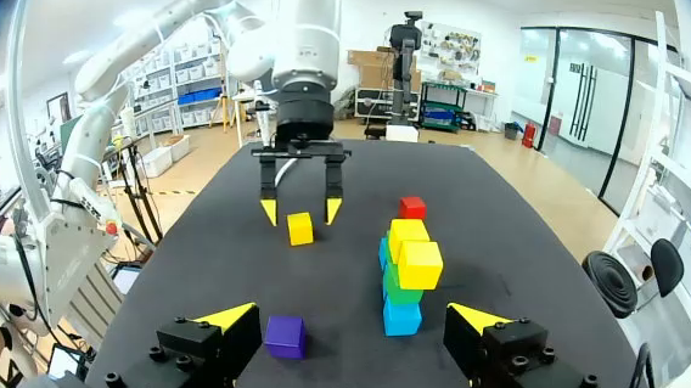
For the purple cube at <285, 336> to end up at the red cube at <411, 207>, does it shift right or left?

right

Is the width of the yellow cube at <420, 268> under 7 centimeters?

yes

hey, in this photo is the yellow cube at <420, 268> on the left or right side of the purple cube at <285, 336>?

right

To land on the red cube at <411, 207>, should the purple cube at <285, 336> move up or down on screen?

up

Does moving the red cube at <411, 207> to where the purple cube at <285, 336> is mean moving it farther from the camera or closer to the camera?

closer

Looking at the red cube at <411, 207>, would the yellow cube at <420, 268> have to come closer to the camera or go farther from it to end up there?

farther

For the purple cube at <285, 336> to reach the yellow cube at <420, 268>, which vertical direction in the image does it need to move?

up

